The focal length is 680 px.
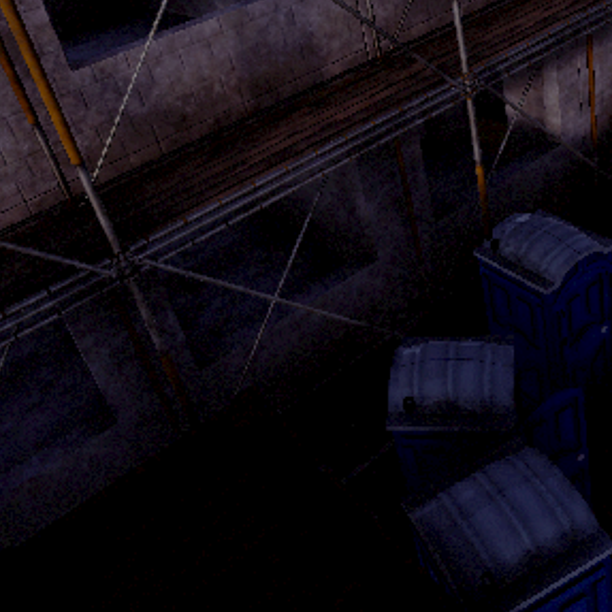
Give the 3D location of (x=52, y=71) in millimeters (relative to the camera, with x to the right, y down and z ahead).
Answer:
(-2444, -2276, 6344)

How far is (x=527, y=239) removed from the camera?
773 centimetres

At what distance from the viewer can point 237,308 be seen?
451 inches

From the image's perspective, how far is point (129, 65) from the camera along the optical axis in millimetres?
6691

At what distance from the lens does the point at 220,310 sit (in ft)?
37.8

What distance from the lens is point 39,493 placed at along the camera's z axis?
27.4 feet

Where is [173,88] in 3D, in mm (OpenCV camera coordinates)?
(-1416, -2347, 7045)

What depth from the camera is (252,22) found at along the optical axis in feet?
23.5

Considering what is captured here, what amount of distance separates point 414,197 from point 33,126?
5.32m

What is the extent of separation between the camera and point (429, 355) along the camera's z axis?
673cm

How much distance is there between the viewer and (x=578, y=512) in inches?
209

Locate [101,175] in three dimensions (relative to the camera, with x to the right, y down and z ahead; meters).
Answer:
(-2.13, -1.39, 7.07)

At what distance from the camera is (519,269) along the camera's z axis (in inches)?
303
